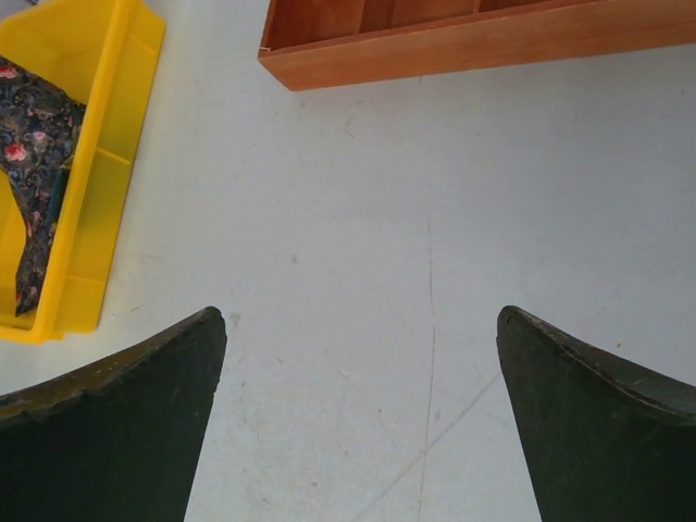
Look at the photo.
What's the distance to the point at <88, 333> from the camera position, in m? 0.464 m
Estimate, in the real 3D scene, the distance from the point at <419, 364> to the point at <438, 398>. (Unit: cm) 2.4 cm
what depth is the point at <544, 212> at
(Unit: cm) 28.4 cm
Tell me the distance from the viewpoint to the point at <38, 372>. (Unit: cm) 49.1 cm
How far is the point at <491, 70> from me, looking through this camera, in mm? 323 mm
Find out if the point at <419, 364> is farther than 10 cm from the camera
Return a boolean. True
